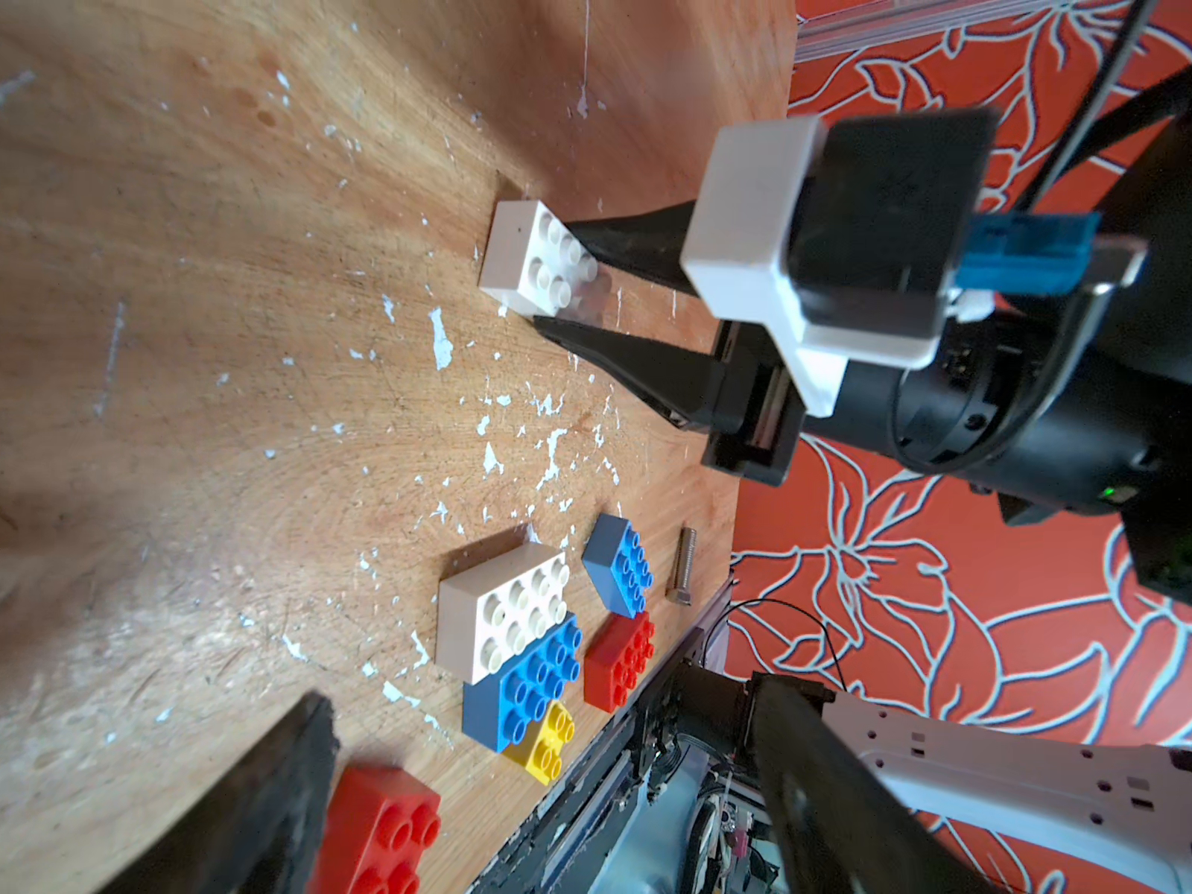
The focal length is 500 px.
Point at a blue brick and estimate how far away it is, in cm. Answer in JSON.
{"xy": [512, 696], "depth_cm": 19.7}
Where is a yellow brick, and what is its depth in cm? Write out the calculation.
Position in the image: (536, 752)
Edge pixels: (526, 768), (573, 720)
Span in the image = sqrt((573 - 526)^2 + (768 - 720)^2) = 67 px
True span: about 3.1 cm
Distance from the camera = focal length * true span / span in the image = 500 * 3.1 / 67 = 23.1 cm
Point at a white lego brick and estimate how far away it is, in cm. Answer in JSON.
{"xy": [501, 603], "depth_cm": 18.6}
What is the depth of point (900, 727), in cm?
39.7
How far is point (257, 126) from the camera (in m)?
0.115
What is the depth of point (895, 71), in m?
0.650
